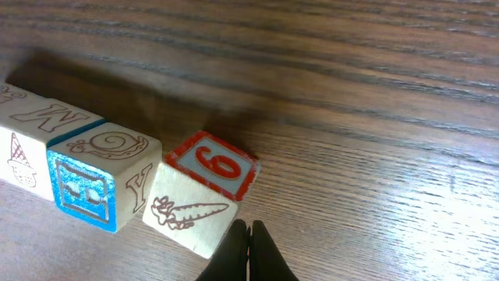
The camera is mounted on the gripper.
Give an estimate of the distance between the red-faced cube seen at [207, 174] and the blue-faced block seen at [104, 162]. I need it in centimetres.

3.9 centimetres

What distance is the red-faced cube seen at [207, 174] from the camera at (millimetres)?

89 millimetres

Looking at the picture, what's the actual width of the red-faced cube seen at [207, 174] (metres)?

0.030 metres

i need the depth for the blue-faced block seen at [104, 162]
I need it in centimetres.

9.3 centimetres

